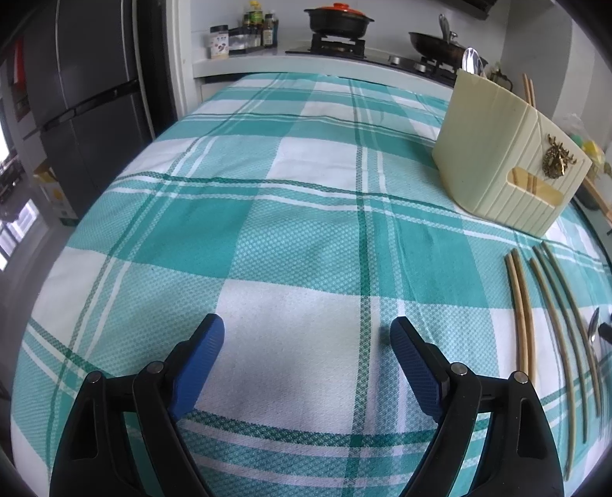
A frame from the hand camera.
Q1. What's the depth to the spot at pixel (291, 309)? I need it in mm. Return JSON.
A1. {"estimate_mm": 123}

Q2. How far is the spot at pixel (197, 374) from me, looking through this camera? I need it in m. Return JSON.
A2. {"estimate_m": 0.078}

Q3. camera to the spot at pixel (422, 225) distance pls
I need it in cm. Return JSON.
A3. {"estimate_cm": 17.3}

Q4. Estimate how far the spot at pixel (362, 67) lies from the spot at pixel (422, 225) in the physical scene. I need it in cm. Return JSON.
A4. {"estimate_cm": 54.0}

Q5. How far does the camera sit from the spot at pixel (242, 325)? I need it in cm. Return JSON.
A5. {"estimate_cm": 11.6}

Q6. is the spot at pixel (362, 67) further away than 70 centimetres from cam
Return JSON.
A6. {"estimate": false}

